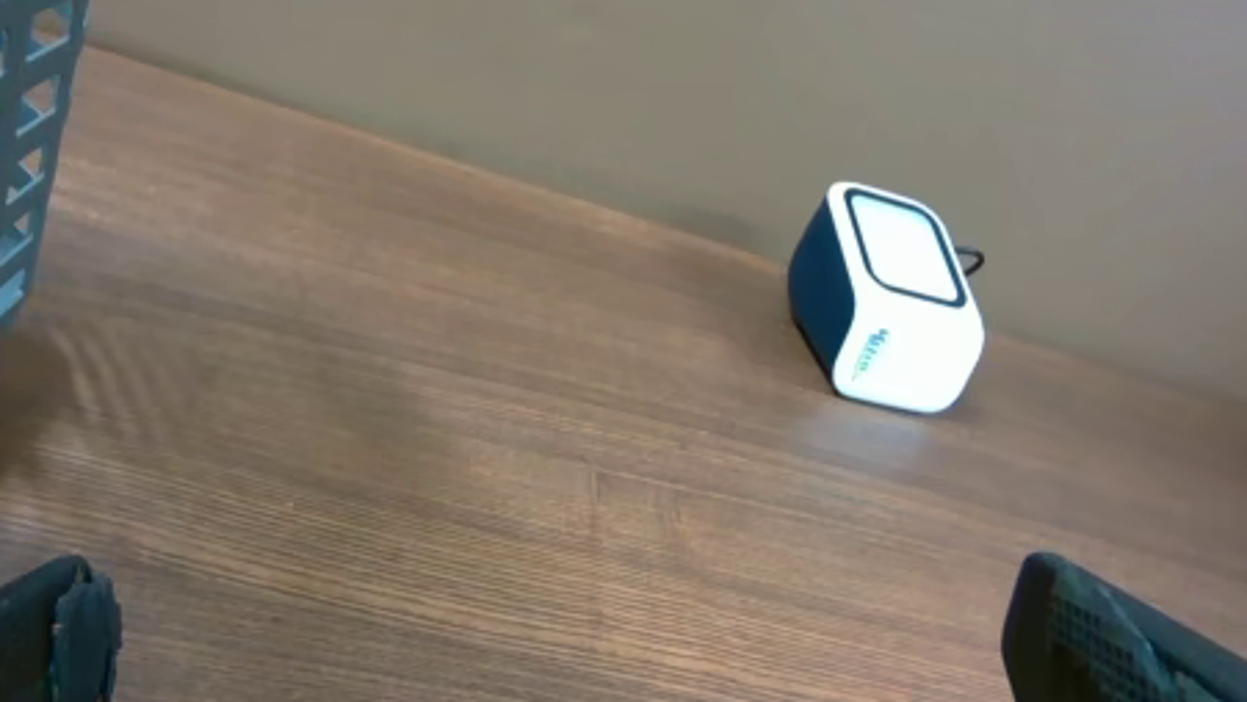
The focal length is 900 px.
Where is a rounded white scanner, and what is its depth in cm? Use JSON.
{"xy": [886, 316], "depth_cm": 49.8}
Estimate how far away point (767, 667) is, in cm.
33.1
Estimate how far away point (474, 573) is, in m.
0.32
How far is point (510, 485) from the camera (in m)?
0.37
